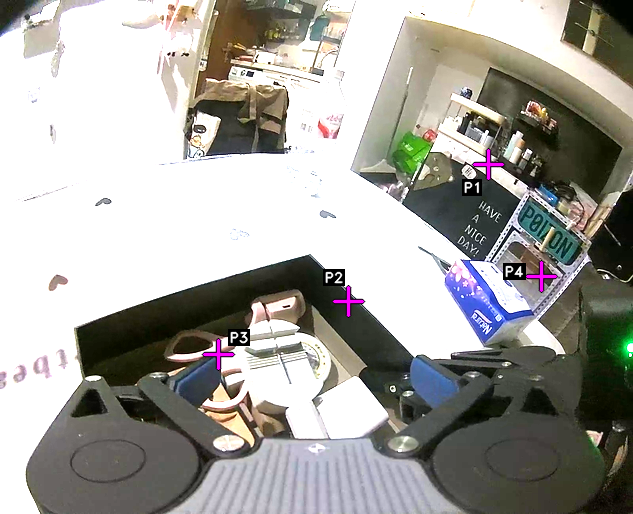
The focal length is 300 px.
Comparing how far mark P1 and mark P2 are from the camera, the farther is mark P1.
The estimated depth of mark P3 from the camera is 209 mm.
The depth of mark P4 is 1101 mm.
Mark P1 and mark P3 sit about 1554 mm from each other.
